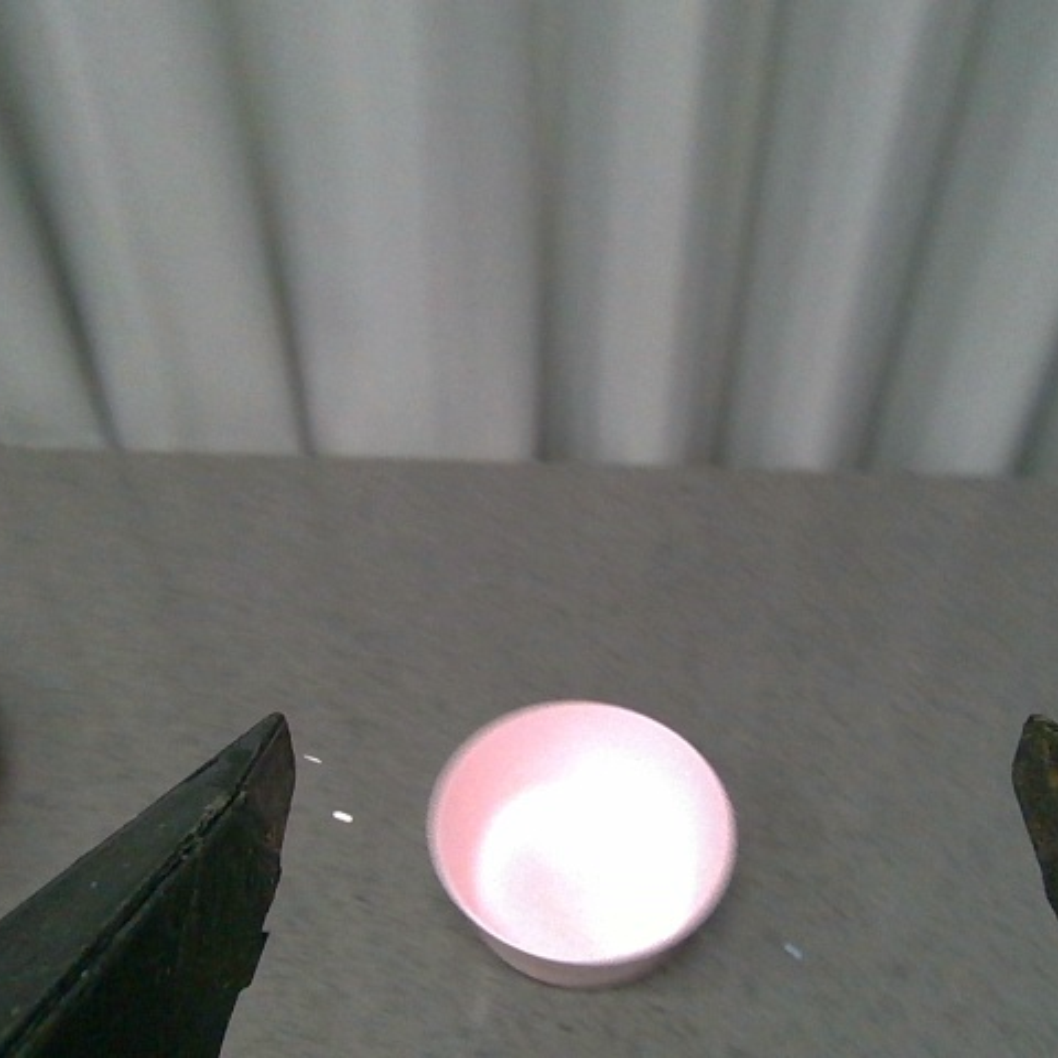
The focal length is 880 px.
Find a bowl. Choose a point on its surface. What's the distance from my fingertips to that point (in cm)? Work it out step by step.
Where the fingertips would meet: at (634, 737), depth ≈ 10.0 cm
Bowl: at (580, 825), depth ≈ 40.9 cm
Forward = object depth − fingertip depth = 40.9 − 10.0 = 30.9 cm
Right of the fingertips ≈ -0.1 cm
Down from the fingertips ≈ 11.1 cm
Distance = √(forward² + right² + down²) = √(30.9² + (-0.1)² + 11.1²) = 32.8 cm
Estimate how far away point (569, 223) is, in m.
0.59
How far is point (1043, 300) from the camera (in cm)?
60.6
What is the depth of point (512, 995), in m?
0.35
